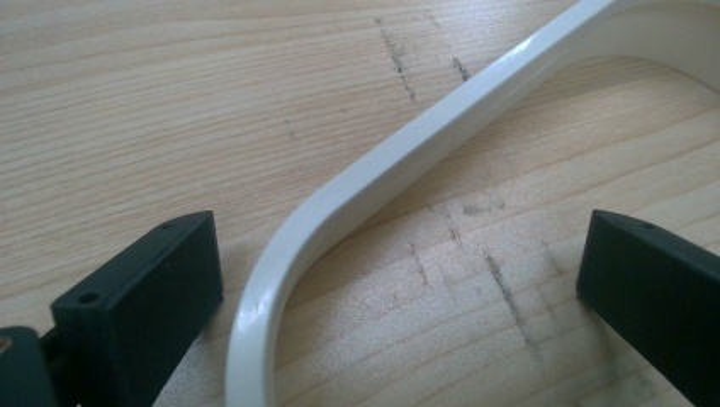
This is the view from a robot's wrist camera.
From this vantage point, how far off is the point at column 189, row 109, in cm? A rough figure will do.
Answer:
I'd say 12 cm.
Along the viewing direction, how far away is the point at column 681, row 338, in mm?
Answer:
Maybe 64 mm.
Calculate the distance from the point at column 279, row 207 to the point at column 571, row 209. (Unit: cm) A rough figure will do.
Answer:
The distance is about 9 cm.
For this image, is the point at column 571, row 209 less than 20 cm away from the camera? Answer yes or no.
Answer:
Yes
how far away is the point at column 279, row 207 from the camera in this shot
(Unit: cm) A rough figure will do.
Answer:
The camera is 11 cm from the point at column 279, row 207.
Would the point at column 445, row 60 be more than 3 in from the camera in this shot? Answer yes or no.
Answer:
Yes
